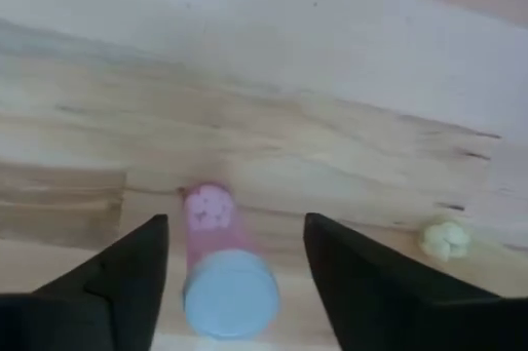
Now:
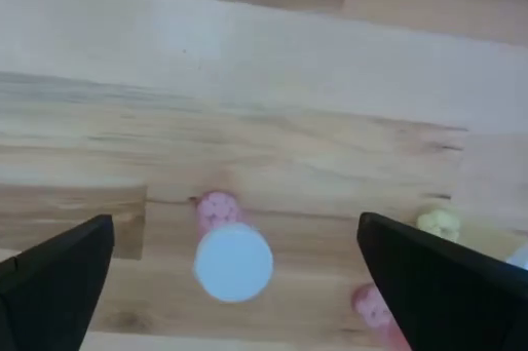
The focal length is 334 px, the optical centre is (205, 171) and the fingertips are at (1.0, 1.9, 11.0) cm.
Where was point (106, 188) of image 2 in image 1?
[76, 170]
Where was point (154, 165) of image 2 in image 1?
[137, 148]
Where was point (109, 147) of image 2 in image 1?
[83, 120]
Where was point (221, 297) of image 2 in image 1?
[216, 332]
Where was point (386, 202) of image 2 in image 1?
[397, 209]
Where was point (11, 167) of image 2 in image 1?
out of view
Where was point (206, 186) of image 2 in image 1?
[198, 176]
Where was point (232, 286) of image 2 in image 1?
[230, 324]
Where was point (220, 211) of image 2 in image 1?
[211, 209]
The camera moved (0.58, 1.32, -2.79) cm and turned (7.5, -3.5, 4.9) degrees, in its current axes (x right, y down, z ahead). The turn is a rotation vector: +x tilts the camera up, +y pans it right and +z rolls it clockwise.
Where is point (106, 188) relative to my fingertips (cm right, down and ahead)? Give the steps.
In image 1: (76, 170)
Lens distortion: small
Corrected for the turn = (76, 170) rotated by (-7.5, 3.5, -4.9) degrees = (100, 224)
Parallax in y = 224 - 188 = 36 px
Pixels from centre = 224 - 171 = 53 px
Depth = (focal length * move down - pixels from centre * move ahead) / parallax = (334 * 1.32 - 53 * (-2.79)) / 36 = (440.88 - (-147.87)) / 36 = 588.75 / 36 = 16.4 cm
Right of the camera = (x - centre x) * depth / focal length = (106 - 205) * 16.4 / 334 = -4.9 cm
Down from the camera = (y - centre y) * depth / focal length = (188 - 171) * 16.4 / 334 = 0.8 cm
Offset = (right, down, depth) - fingertips = (-4.9, 0.8, 16.4) - (1.0, 1.9, 11.0) = (-5.9, -1.1, 5.4) cm
Would closing now pinch that exact spot? no
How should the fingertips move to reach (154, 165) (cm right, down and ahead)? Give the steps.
In image 1: (137, 148)
Lens distortion: small
Corrected for the turn = (137, 148) rotated by (-7.5, 3.5, -4.9) degrees = (158, 197)
Parallax in y = 197 - 165 = 32 px
Pixels from centre = 197 - 171 = 26 px
Depth = (focal length * move down - pixels from centre * move ahead) / parallax = (334 * 1.32 - 26 * (-2.79)) / 32 = (440.88 - (-72.54)) / 32 = 513.42 / 32 = 16.0 cm
Right of the camera = (x - centre x) * depth / focal length = (154 - 205) * 16.0 / 334 = -2.4 cm
Down from the camera = (y - centre y) * depth / focal length = (165 - 171) * 16.0 / 334 = -0.3 cm
Offset = (right, down, depth) - fingertips = (-2.4, -0.3, 16.0) - (1.0, 1.9, 11.0) = (-3.4, -2.2, 5.0) cm
Would closing now pinch that exact spot? no
